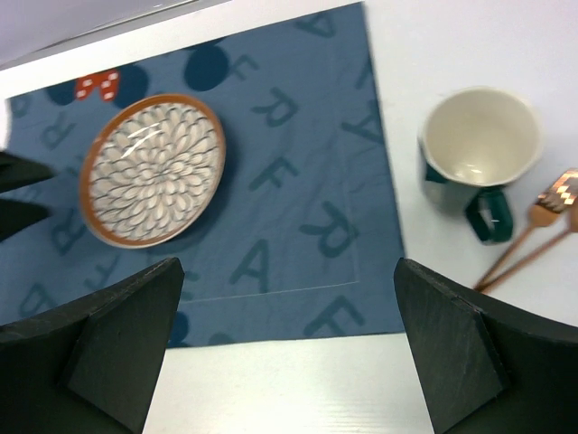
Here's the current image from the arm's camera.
Q: If someone wants to set a spoon beside the mug on the side opposite the gripper, which side, left or right, in the camera's view should they use?
A: right
Q: When adding a border on one side to centre the dark handle, which side is left without a border, left or right?
A: left
Q: Does moving the dark handle to the image centre require decreasing its x-coordinate?
A: yes
Q: Scanning the gripper right-to-left across the camera view, does it line up with the mug before or after crossing where it is now?
A: before
